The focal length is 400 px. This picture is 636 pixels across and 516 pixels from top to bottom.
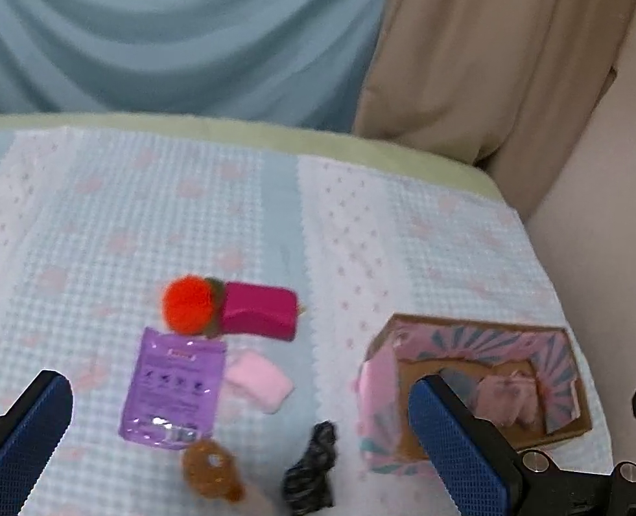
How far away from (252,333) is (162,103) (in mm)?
683

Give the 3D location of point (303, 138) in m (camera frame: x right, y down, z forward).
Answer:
(-0.026, -0.264, 0.841)

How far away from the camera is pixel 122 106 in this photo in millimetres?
859

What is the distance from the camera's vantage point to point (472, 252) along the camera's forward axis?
0.769m

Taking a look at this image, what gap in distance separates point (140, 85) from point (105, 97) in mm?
101

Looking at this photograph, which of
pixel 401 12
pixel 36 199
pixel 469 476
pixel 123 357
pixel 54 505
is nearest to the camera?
pixel 469 476

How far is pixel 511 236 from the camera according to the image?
32.46 inches

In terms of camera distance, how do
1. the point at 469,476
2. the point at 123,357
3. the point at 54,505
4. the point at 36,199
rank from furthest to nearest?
the point at 36,199, the point at 123,357, the point at 54,505, the point at 469,476

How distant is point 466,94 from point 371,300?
537 mm

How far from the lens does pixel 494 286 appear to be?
72.7 centimetres

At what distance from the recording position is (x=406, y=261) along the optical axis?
693 mm

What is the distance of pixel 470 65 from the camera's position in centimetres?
74.3

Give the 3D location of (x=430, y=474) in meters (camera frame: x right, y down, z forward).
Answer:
(0.163, 0.284, 0.455)

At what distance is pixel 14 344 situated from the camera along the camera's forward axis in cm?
39.8

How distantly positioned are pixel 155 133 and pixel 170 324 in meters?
0.455

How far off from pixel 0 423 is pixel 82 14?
3.162 ft

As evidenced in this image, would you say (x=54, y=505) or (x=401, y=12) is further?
(x=401, y=12)

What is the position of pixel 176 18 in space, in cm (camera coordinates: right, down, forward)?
(-29.4, -55.4, 73.3)

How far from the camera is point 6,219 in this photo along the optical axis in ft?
1.666

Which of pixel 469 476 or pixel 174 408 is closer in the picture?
pixel 469 476

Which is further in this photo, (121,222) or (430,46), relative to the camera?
(430,46)

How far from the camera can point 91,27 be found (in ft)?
2.257

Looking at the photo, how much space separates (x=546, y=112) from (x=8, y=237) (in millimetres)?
1183
